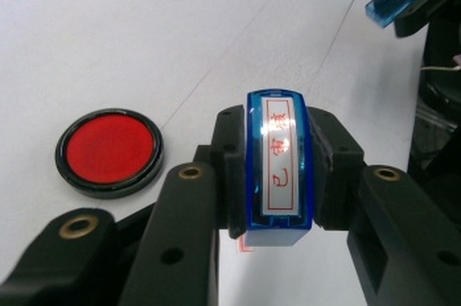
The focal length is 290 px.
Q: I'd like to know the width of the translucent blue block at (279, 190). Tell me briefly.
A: Side to side, the width of the translucent blue block at (279, 190) is about 2.0 centimeters.
